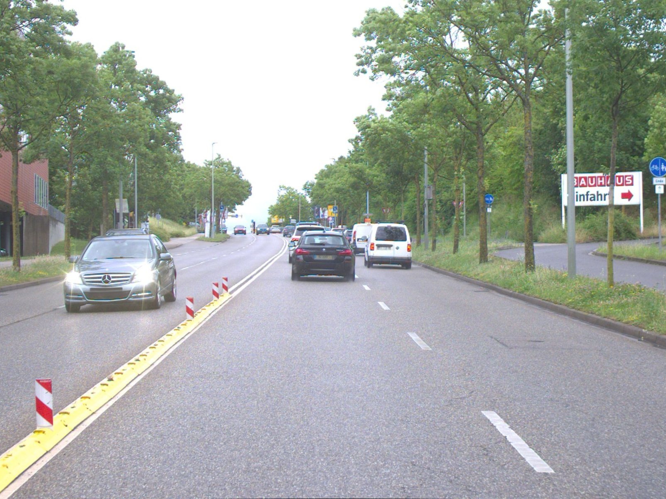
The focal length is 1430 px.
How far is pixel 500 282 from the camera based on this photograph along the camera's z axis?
3887 cm

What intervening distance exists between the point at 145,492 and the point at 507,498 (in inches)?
81.8

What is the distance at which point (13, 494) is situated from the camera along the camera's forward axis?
8.00m

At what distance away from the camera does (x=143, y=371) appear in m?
14.3

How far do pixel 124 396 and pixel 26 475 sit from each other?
3986 millimetres

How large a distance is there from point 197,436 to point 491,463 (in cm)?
225

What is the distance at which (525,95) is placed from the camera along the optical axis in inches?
1788

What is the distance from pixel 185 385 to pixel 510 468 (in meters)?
5.04

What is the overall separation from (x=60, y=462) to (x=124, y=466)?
541mm

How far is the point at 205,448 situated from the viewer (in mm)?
9807

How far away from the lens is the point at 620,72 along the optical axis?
84.8ft

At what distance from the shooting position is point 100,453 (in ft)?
31.5

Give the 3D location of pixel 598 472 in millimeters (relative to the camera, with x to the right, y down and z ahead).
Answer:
(1699, 1420, 9157)

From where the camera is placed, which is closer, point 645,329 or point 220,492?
point 220,492

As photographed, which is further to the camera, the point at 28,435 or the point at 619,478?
the point at 28,435

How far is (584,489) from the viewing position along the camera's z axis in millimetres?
8520

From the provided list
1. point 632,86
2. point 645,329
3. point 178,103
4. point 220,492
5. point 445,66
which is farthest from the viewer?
point 178,103

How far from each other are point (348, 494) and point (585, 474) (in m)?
1.67

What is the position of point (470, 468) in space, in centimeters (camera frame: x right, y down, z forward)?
(88, 140, 916)

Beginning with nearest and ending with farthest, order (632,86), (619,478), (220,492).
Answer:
(220,492) < (619,478) < (632,86)

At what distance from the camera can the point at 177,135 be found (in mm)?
65659

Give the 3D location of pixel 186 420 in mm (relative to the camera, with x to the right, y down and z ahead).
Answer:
(-1156, 1341, 11221)

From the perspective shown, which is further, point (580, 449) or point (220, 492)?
point (580, 449)
